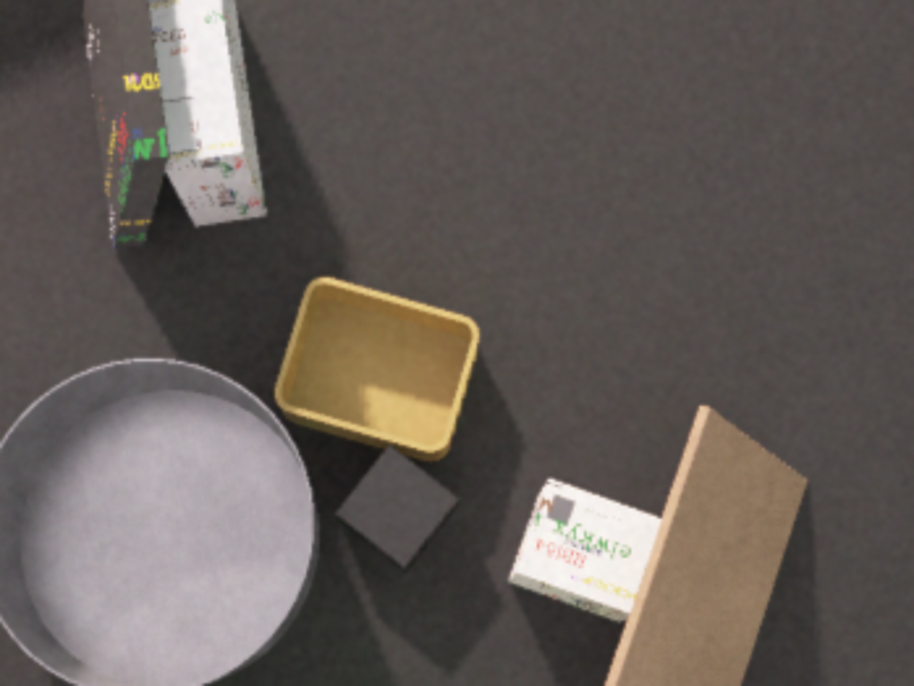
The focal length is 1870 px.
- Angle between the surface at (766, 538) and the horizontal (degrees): 56 deg
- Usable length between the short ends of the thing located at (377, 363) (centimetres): 8 cm
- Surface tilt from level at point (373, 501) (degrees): 0 deg
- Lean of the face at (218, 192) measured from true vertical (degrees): 0 deg
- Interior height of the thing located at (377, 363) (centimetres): 4 cm
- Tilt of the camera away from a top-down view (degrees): 10 deg
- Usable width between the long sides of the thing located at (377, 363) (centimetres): 6 cm
